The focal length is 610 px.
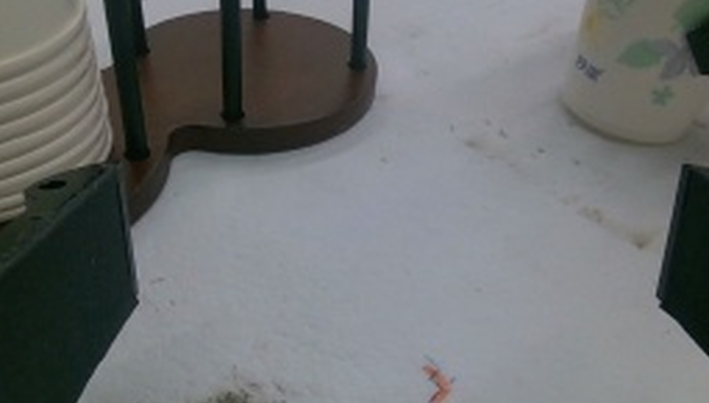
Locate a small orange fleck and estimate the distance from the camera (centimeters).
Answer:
[435,382], 14.8 centimeters

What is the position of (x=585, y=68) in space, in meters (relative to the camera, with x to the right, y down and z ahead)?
(0.091, -0.053, 0.239)

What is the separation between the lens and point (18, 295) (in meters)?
0.07

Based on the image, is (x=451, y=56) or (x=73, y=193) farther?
(x=451, y=56)

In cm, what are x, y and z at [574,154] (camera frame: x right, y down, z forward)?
(8.5, -1.8, 23.4)

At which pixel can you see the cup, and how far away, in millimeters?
(646,31), 214 millimeters

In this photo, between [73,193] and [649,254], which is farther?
[649,254]

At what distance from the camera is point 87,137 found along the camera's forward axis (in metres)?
0.18

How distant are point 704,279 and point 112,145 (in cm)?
16.9

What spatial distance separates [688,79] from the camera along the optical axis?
0.22 meters

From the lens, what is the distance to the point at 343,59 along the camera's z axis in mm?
257

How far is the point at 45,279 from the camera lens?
0.245 ft

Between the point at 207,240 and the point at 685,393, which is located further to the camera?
the point at 207,240

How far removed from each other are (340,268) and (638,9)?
14.0cm

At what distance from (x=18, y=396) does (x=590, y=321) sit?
144mm

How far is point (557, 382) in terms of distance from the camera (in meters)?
0.15

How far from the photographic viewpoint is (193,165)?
20.8 centimetres

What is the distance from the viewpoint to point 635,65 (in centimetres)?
22.3

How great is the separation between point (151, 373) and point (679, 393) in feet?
0.42
